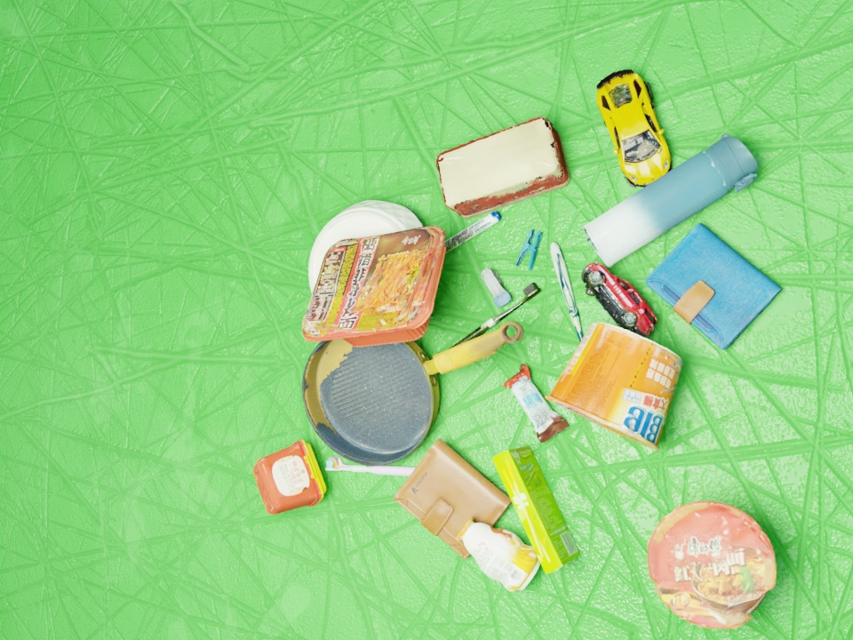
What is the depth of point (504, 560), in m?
1.017
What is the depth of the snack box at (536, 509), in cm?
103.5
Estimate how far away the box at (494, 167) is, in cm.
109.7
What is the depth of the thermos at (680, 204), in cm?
101.9
